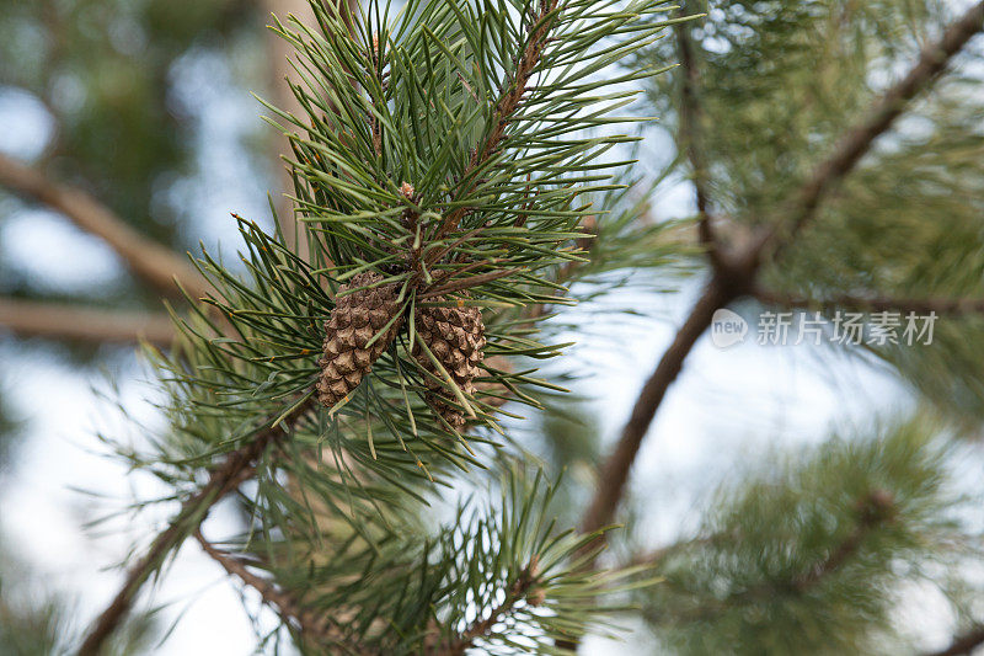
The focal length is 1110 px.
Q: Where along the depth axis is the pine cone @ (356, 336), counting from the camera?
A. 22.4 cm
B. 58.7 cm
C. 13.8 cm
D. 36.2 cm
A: D. 36.2 cm
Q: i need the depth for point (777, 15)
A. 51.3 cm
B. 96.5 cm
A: A. 51.3 cm
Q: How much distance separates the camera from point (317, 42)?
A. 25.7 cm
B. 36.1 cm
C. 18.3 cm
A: B. 36.1 cm
